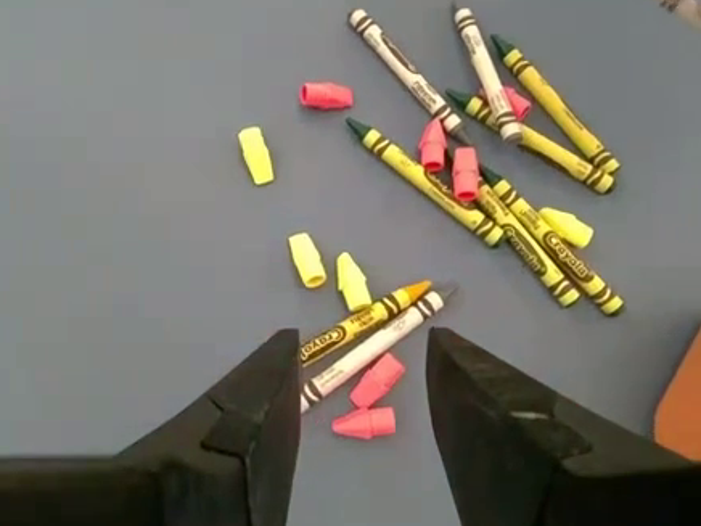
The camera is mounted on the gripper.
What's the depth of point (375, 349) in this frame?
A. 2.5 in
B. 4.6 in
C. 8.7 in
C

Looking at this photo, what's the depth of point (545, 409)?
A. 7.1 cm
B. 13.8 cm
A

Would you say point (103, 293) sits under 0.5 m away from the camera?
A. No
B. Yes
B

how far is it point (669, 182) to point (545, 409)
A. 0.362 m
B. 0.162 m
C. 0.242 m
C

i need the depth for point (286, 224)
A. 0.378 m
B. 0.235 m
B

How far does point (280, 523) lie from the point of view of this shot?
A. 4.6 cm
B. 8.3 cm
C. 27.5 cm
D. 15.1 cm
B

